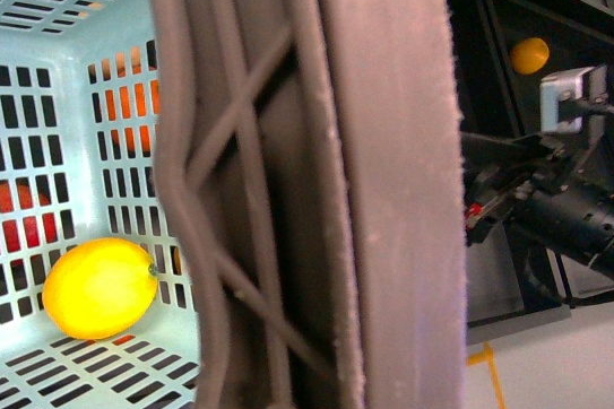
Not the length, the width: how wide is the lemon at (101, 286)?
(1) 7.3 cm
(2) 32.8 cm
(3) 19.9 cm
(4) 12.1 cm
1
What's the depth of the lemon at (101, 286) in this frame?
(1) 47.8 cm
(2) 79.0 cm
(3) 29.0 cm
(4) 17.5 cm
3
